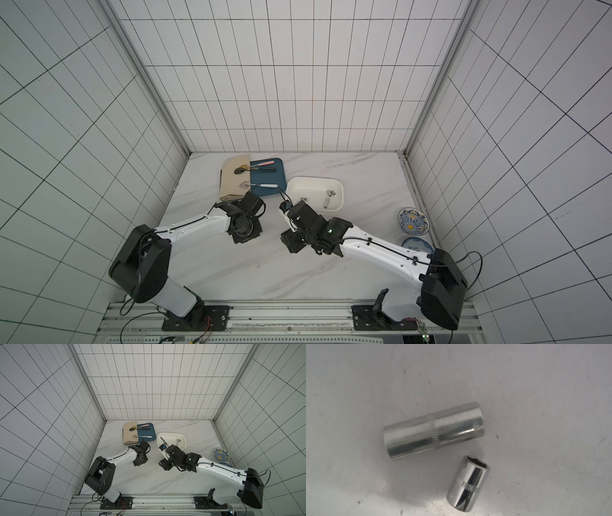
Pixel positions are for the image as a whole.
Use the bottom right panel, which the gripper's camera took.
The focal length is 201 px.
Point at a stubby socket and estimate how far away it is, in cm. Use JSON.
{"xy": [469, 487], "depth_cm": 10.5}
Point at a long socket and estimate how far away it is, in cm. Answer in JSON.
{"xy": [433, 431], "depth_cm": 9.7}
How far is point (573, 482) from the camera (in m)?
0.124
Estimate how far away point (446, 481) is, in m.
0.116
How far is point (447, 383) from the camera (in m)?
0.100
